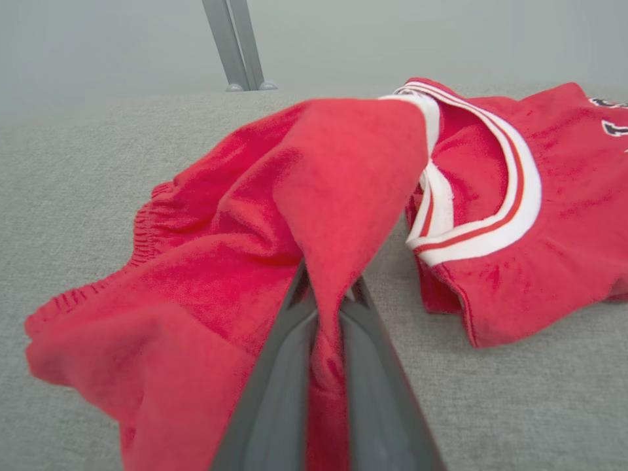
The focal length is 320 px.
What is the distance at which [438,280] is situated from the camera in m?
0.160

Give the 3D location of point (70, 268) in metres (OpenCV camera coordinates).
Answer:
(-0.154, 0.021, 0.201)

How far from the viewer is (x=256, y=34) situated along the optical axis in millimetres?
570

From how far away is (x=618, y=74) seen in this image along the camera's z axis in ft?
1.751

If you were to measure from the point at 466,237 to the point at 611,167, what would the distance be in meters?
0.113

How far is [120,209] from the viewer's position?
0.756 ft

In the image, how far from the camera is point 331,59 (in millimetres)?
587

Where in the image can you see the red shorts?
(263, 223)

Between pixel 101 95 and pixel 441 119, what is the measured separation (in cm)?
76.7

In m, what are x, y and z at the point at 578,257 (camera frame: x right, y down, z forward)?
(0.116, 0.010, 0.139)

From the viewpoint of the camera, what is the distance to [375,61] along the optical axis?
0.576 m

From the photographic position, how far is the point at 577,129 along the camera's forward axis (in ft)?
0.656

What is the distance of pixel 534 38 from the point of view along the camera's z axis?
51.4 cm

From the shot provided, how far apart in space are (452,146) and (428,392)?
148mm

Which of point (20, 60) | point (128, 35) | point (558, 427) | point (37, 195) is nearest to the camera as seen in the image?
point (558, 427)

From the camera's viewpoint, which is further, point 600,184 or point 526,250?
point 600,184

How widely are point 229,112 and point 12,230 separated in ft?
0.656

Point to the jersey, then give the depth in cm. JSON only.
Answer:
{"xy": [583, 195], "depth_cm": 16.6}

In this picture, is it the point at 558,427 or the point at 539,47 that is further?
the point at 539,47
